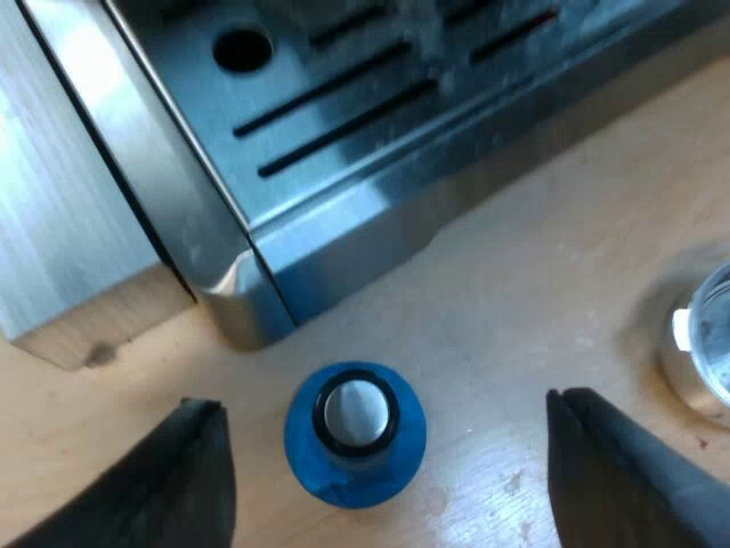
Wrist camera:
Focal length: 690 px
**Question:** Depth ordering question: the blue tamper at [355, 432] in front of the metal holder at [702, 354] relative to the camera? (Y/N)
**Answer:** Y

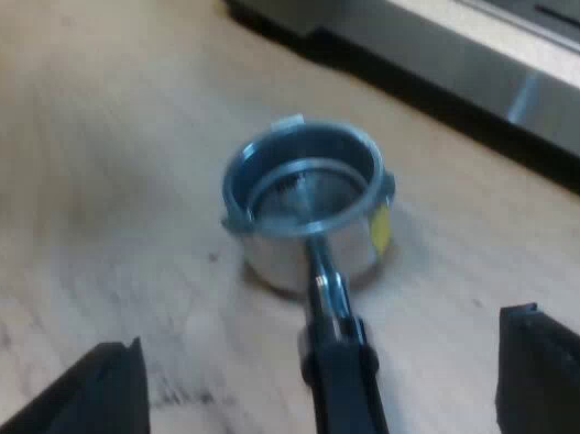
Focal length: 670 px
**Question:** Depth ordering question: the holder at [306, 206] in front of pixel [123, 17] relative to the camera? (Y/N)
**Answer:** Y

